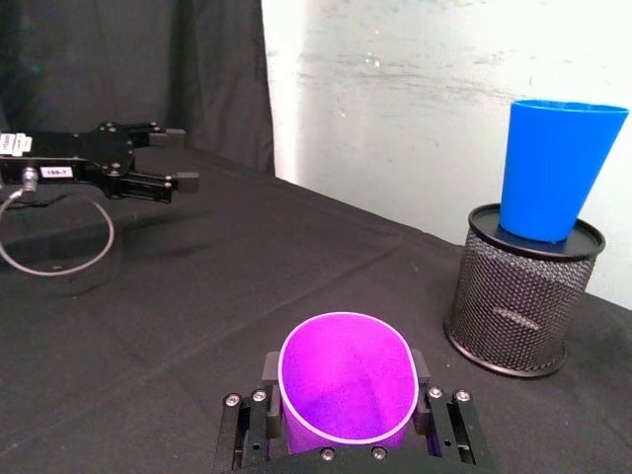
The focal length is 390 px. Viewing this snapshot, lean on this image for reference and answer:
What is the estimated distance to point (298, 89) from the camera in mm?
968

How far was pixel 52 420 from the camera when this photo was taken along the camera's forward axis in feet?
0.739

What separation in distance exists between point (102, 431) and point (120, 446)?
18 millimetres

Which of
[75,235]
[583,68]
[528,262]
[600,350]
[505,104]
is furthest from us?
[505,104]

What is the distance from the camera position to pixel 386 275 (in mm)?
388

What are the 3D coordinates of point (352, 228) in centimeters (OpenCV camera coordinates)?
(4.6, -1.1, 48.5)

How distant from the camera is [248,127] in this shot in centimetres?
93.7

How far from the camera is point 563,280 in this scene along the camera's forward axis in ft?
0.765

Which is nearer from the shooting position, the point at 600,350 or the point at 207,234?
the point at 600,350

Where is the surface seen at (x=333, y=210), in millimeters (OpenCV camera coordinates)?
(25, -37, 539)

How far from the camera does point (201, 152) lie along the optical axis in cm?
81.6

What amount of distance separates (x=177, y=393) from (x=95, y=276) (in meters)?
0.181

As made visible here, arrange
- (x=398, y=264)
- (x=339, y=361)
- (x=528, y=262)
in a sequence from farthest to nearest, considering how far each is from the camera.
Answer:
(x=398, y=264) → (x=528, y=262) → (x=339, y=361)

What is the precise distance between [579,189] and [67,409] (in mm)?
333

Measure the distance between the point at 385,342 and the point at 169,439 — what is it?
144 millimetres

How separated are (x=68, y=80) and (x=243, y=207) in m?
0.451

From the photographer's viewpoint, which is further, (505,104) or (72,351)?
(505,104)

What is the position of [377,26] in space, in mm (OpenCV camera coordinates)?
(124, -419, 765)

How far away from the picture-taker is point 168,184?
334 millimetres

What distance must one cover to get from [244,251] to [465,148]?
1.603 ft

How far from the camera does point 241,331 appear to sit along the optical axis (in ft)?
0.992

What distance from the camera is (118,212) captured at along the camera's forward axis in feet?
1.657

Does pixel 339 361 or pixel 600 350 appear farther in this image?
pixel 600 350
